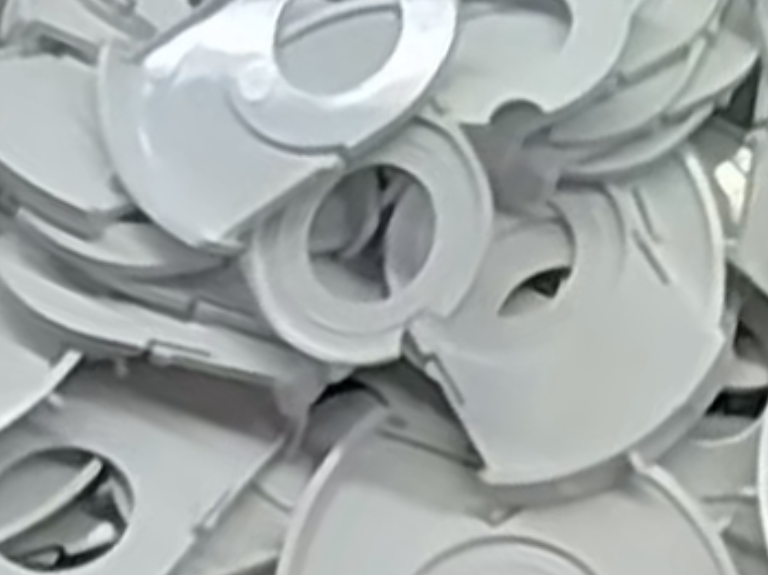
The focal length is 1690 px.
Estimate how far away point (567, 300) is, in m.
0.362
